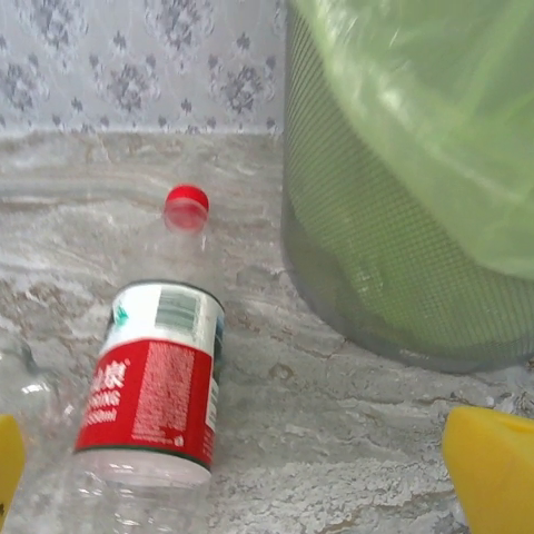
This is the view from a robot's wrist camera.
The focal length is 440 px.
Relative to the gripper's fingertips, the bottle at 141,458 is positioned 3.7 centimeters left, 7.6 centimeters down and 5.9 centimeters forward.
